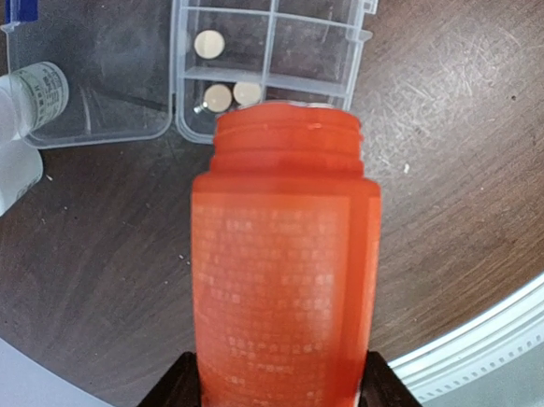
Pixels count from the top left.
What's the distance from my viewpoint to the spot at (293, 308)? The depth of the spot at (293, 308) is 64mm.
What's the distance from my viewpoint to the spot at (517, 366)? The depth of the spot at (517, 366) is 249mm.
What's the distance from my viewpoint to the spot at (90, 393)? The depth of the spot at (90, 393) is 362mm.
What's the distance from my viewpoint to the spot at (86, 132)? The depth of the spot at (86, 132) is 138mm.
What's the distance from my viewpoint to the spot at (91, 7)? The depth of the spot at (91, 7) is 104mm.
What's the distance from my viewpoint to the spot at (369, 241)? The depth of the spot at (369, 241) is 72mm.
